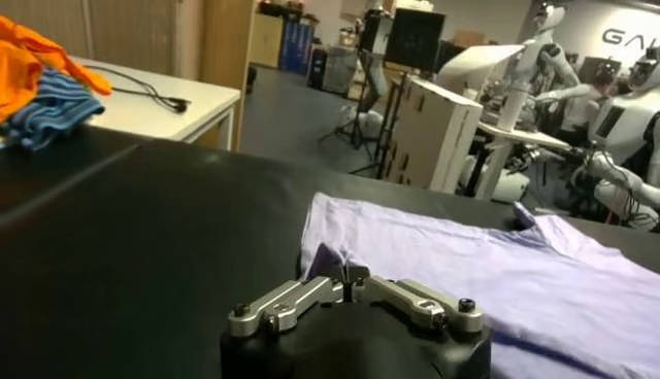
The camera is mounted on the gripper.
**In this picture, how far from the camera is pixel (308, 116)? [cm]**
435.0 cm

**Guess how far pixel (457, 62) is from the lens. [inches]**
108.7 in

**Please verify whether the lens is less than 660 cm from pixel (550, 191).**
yes

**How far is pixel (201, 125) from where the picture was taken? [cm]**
80.3 cm

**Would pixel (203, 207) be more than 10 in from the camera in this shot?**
yes

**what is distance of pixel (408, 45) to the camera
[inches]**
82.6 in

